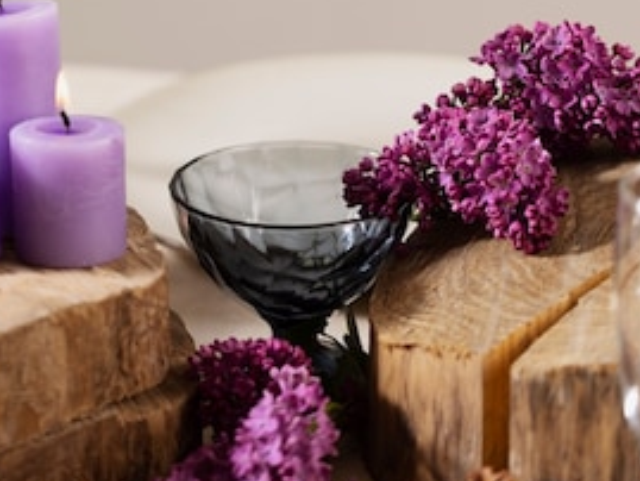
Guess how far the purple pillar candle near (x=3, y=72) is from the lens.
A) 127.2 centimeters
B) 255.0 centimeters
A) 127.2 centimeters
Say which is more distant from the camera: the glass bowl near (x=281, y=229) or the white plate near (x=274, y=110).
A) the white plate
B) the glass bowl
A) the white plate
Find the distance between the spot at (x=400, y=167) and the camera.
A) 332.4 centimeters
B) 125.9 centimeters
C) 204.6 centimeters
B) 125.9 centimeters
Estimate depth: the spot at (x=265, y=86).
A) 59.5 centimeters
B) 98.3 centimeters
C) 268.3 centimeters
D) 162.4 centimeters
D) 162.4 centimeters
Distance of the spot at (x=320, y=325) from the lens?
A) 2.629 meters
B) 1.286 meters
B) 1.286 meters
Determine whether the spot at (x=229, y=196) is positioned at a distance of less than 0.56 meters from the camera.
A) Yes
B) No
B) No
